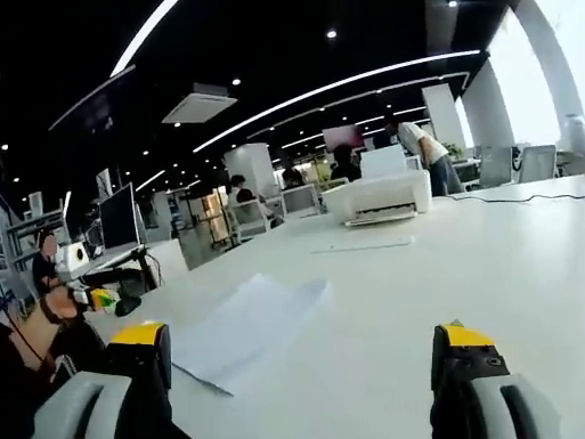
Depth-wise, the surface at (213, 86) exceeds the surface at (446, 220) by 2.441 m.
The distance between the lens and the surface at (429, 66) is 3.696 m.
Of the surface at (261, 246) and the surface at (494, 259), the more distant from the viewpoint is the surface at (261, 246).
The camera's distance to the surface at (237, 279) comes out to 0.621 m.
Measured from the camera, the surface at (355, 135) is 3.289 m away.
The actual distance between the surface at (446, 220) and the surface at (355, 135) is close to 2.977 m.
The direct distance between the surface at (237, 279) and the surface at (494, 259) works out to 0.603 m.
